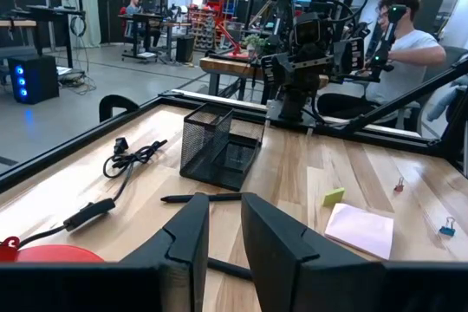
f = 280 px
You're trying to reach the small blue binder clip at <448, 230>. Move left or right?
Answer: Right!
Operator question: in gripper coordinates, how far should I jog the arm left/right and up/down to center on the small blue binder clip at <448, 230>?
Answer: The gripper should go 0.321 meters to the right and 0.165 meters down.
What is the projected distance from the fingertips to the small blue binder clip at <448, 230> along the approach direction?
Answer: 0.225 meters in the pointing direction.
